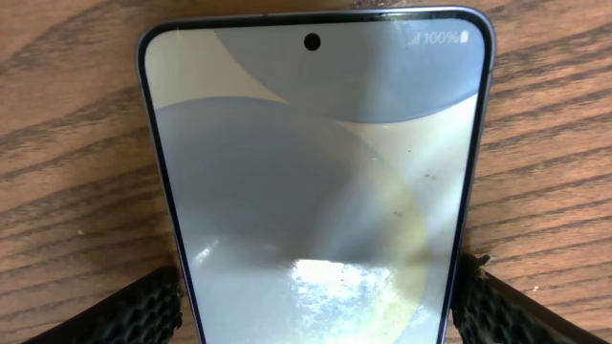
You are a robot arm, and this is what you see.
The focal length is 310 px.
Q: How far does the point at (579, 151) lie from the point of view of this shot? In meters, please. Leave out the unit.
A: 0.082
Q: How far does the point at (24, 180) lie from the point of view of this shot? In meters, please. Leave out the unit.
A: 0.083
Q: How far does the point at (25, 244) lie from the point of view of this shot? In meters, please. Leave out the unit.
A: 0.091
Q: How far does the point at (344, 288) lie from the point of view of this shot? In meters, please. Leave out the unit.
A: 0.090
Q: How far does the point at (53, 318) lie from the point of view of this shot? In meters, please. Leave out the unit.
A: 0.102
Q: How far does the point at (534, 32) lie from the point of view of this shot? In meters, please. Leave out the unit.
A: 0.071
